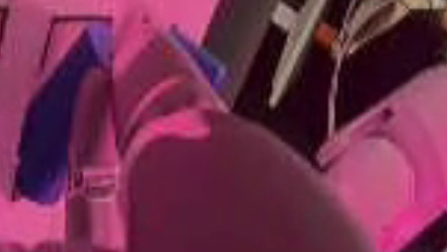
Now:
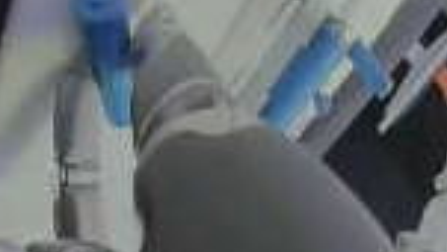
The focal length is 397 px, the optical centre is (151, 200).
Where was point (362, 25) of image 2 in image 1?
[176, 10]
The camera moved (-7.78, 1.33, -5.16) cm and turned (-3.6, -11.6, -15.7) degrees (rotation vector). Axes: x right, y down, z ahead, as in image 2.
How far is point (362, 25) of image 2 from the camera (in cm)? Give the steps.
Same point in image 1: (176, 10)
Lens distortion: too large to triangulate
Estimated depth ~ 28.6 cm
